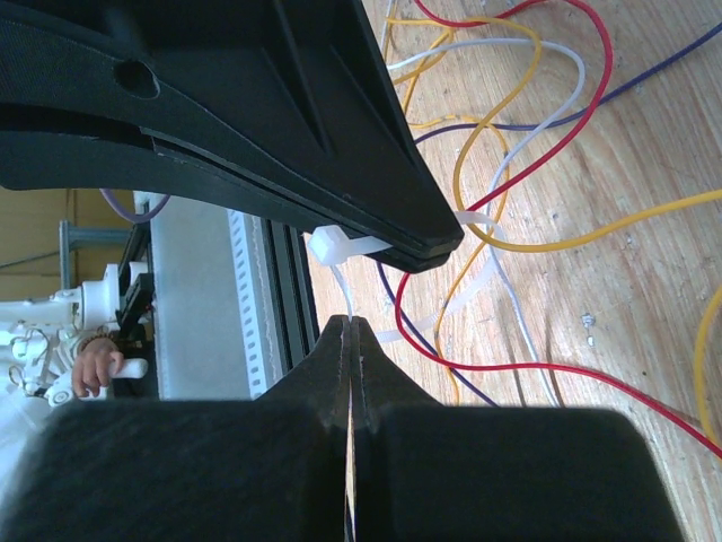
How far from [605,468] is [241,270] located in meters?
0.403

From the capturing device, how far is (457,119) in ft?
0.672

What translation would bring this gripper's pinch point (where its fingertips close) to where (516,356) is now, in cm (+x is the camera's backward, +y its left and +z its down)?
(-3.1, -6.8, 1.6)

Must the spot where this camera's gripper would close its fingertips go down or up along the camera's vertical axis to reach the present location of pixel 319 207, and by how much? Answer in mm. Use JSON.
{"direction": "up", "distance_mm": 34}

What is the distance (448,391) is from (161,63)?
6.87 inches

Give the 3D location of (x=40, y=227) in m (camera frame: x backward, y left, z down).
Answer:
(-3.067, 2.268, -0.325)

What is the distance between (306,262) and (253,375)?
0.426ft

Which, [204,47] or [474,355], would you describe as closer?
[204,47]

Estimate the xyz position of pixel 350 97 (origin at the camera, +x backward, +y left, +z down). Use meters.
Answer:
(-0.123, 0.004, -0.049)

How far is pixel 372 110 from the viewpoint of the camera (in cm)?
12.3

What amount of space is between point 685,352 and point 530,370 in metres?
0.055

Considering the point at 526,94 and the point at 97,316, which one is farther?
the point at 97,316

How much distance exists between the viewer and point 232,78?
112 millimetres

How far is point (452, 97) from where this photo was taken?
207 millimetres

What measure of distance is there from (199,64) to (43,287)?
140.00 inches

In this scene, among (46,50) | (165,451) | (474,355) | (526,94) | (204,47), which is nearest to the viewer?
(165,451)

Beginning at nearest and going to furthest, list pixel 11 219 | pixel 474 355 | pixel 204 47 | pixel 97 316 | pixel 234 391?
1. pixel 204 47
2. pixel 474 355
3. pixel 234 391
4. pixel 97 316
5. pixel 11 219

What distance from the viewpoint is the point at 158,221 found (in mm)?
732

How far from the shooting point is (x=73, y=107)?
0.103 m

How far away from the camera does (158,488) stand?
0.098ft

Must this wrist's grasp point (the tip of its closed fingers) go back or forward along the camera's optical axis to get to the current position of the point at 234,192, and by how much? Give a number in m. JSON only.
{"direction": "back", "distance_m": 0.032}

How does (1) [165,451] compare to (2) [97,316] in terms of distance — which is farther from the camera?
(2) [97,316]

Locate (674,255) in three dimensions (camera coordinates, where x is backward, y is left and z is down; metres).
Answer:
(-0.134, -0.095, -0.006)

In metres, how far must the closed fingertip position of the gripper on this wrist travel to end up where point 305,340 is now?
0.183

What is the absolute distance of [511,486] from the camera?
0.100 feet

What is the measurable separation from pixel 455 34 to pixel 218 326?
37.6cm

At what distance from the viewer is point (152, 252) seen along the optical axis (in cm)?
76.9
